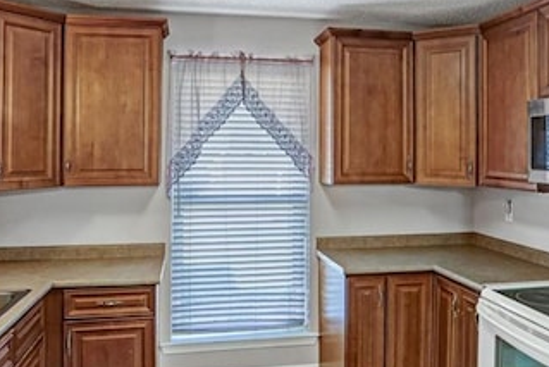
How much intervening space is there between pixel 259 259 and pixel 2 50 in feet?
6.38

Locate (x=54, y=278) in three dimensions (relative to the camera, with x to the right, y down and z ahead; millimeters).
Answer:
(-1153, 494, 2801)

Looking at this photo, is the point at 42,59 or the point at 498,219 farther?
the point at 498,219

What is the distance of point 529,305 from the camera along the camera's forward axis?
2.29 meters

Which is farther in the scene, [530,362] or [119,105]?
[119,105]

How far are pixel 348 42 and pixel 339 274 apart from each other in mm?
1435

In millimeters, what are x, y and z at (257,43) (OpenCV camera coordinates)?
(-113, -925, 3501)

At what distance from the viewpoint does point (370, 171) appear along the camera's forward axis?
3.35 m

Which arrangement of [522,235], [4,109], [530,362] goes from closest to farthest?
[530,362] < [4,109] < [522,235]

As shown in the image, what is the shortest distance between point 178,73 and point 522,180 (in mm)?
2139

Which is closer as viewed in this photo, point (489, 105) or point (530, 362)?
point (530, 362)

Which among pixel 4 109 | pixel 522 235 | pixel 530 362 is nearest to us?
pixel 530 362

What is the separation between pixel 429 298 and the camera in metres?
3.07

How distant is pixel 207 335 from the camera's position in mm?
3519

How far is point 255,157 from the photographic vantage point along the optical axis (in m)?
3.53

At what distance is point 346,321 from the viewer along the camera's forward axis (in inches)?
119

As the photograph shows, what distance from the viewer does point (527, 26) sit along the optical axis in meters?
2.74

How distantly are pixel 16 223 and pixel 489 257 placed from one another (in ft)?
9.64

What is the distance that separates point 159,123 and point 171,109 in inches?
13.3

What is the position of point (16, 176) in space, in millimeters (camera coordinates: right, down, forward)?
(-1356, -38, 2807)

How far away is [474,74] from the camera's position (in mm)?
3170

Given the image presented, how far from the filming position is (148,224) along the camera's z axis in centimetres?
343

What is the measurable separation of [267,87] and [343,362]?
5.84ft
